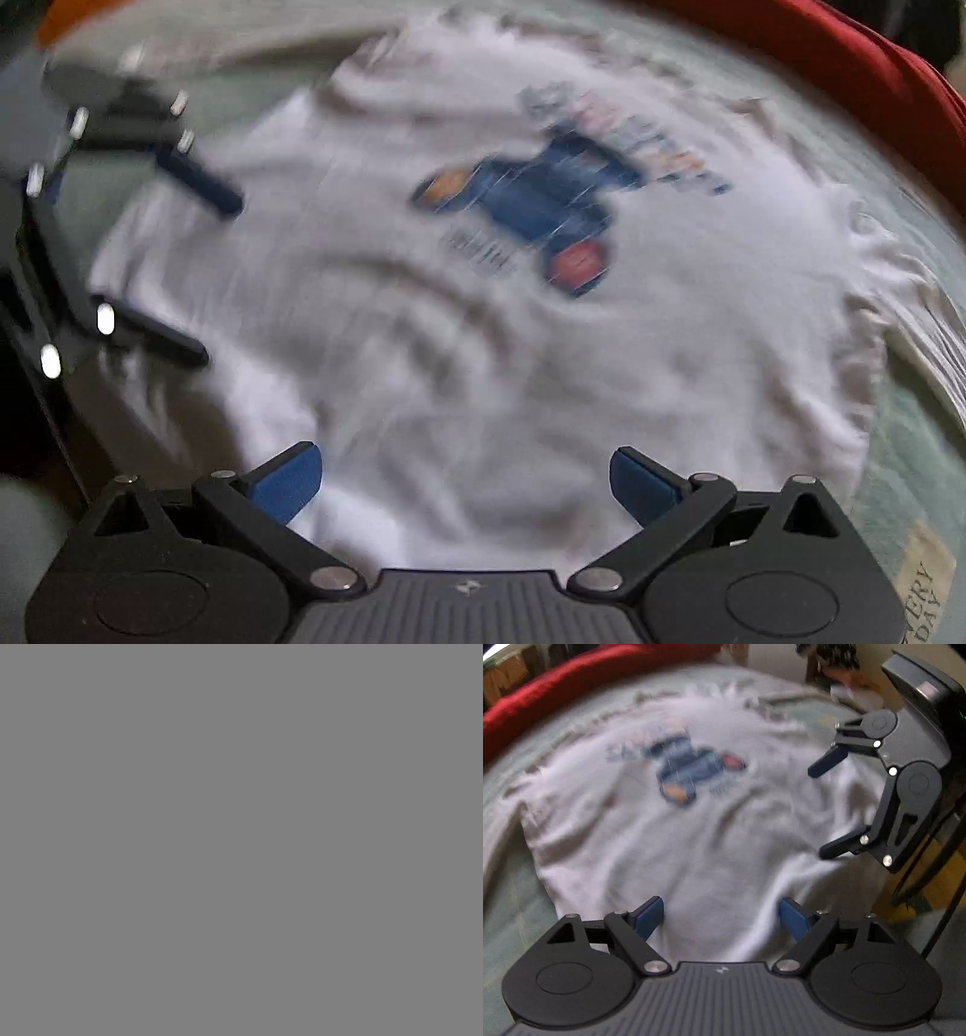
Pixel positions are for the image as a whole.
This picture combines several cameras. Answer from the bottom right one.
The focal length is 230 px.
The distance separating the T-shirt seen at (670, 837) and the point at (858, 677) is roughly 1153 millimeters.
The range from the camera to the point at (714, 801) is 212 millimeters.
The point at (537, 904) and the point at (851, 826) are 322 millimeters apart.
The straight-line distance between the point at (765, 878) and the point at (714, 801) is 89 millimeters.
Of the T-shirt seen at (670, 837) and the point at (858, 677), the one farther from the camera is the point at (858, 677).
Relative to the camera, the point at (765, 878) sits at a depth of 175 millimeters.
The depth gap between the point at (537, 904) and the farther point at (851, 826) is 61 millimeters.
